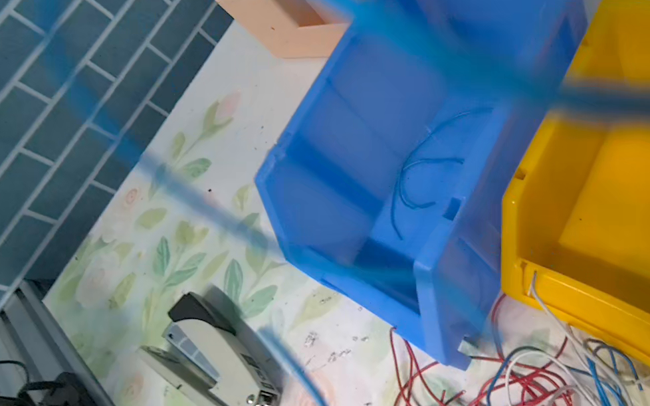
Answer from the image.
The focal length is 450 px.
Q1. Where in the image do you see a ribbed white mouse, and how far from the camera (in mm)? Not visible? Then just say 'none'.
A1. none

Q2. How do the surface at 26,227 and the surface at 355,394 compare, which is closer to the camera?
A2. The surface at 355,394

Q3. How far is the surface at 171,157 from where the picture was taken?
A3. 629 millimeters

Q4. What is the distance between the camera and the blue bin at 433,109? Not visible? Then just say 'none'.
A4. 384 millimeters

